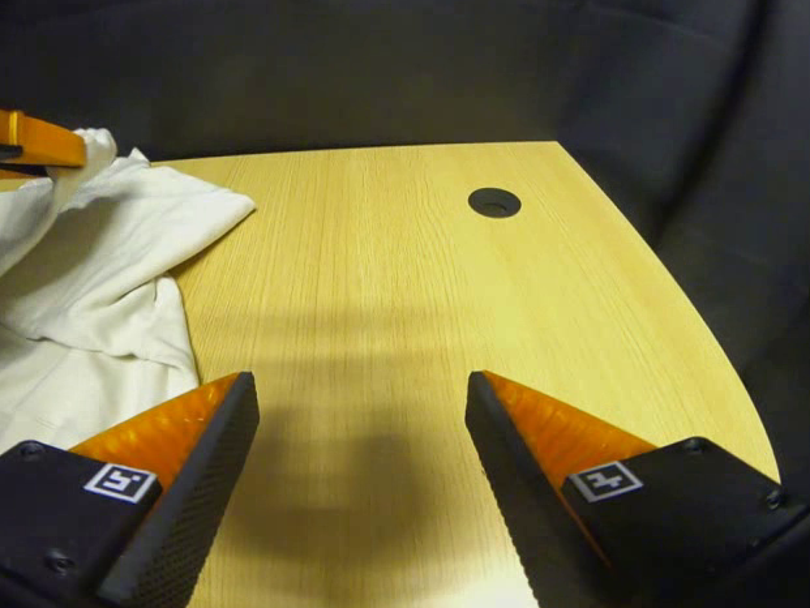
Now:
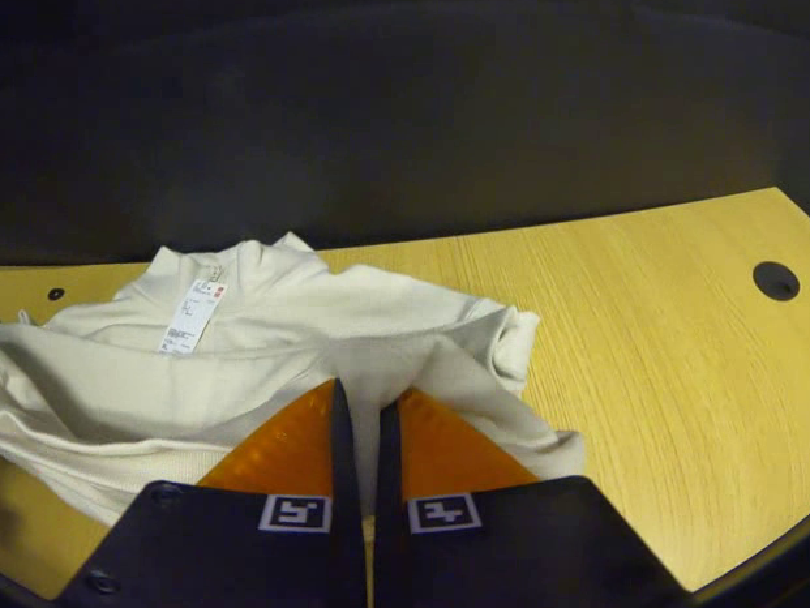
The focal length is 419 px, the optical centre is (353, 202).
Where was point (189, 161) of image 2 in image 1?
[71, 96]
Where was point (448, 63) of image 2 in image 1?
[191, 34]
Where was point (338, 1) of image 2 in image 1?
[131, 6]
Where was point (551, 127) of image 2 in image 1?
[271, 72]
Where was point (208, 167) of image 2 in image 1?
[80, 100]
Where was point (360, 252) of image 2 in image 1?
[179, 162]
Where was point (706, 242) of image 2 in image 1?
[438, 168]
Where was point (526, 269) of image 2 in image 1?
[274, 177]
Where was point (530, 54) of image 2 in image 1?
[238, 25]
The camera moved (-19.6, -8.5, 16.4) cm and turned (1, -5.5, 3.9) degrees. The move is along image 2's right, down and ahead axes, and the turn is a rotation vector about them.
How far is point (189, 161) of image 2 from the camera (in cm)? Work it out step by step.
In image 1: (71, 96)
Lens distortion: too large to triangulate
Depth by eye ≈ 29.0 cm
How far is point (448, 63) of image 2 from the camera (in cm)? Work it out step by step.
In image 1: (191, 34)
Lens distortion: too large to triangulate
Depth by eye ≈ 22.9 cm
